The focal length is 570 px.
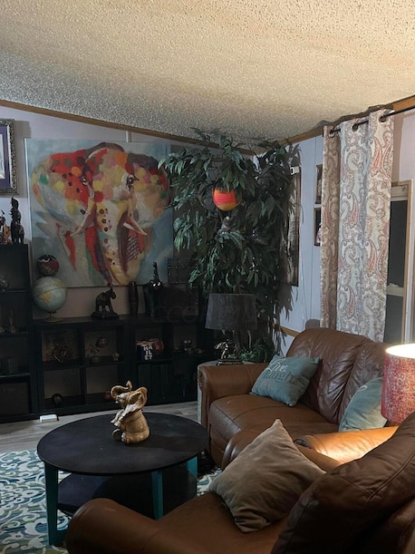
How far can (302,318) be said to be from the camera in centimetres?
465

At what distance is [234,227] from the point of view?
4711 millimetres

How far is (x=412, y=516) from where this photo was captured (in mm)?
1249

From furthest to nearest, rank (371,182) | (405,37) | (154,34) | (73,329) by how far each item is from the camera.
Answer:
(73,329)
(371,182)
(154,34)
(405,37)

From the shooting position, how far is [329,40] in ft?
8.51

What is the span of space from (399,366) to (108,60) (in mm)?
2436

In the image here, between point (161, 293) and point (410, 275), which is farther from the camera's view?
point (161, 293)

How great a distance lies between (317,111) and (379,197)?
780mm

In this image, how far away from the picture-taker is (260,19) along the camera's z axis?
97.4 inches

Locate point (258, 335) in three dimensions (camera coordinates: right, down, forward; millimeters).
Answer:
(470, 543, 5252)

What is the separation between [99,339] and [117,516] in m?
3.58

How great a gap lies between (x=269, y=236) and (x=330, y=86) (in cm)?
173

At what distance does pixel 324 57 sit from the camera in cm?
282

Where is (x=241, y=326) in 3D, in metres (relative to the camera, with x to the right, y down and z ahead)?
(0.24, 0.36, 4.11)

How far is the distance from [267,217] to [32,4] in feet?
8.21

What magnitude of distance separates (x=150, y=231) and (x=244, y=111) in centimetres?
164

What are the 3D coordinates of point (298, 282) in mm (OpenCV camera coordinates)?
(743, 47, 4696)

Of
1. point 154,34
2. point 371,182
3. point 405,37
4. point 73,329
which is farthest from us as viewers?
point 73,329

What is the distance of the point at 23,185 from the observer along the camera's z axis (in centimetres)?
504

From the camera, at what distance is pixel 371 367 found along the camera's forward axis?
10.4 feet

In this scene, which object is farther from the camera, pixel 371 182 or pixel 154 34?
pixel 371 182

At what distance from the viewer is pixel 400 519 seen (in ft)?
4.05

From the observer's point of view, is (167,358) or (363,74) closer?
(363,74)
